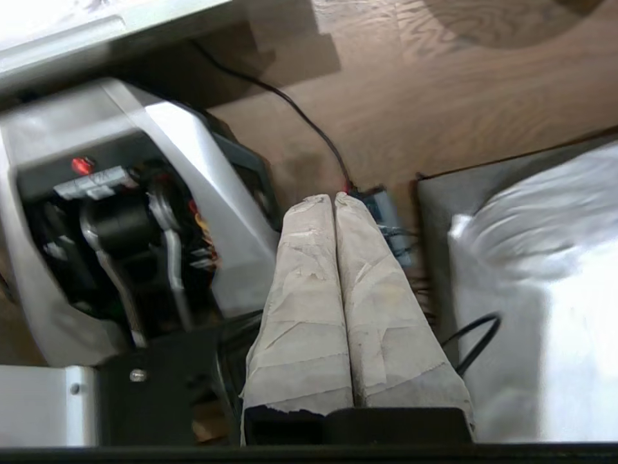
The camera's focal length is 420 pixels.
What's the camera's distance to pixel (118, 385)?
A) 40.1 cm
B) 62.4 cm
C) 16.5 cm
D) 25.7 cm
A
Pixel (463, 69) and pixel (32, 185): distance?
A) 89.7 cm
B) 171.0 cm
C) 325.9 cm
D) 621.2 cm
A
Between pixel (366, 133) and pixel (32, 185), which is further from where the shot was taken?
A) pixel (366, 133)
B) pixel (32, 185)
A
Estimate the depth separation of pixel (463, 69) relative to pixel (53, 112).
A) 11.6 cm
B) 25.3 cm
B
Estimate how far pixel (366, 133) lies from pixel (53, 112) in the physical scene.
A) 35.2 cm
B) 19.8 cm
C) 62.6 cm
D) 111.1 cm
C
